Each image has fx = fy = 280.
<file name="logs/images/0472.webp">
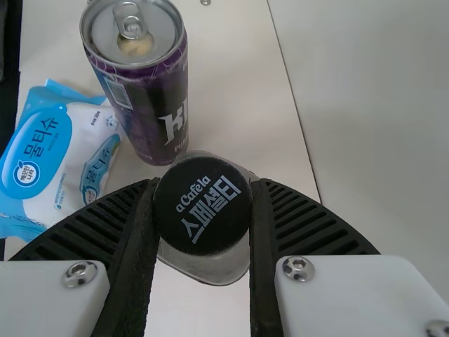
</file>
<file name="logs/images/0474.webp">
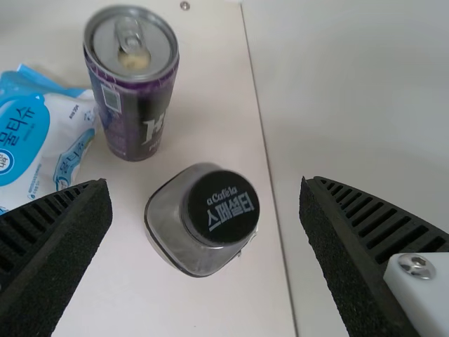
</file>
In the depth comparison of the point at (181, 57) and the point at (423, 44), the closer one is the point at (423, 44).
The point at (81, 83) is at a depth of 0.30 m.
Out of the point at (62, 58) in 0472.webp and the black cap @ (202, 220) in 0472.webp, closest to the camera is the black cap @ (202, 220) in 0472.webp.
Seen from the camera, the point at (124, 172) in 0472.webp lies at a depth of 0.28 m.
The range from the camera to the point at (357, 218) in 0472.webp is 0.24 m.
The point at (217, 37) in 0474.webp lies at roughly 0.38 m from the camera.
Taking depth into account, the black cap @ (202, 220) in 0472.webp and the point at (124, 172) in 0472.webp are 0.20 m apart.
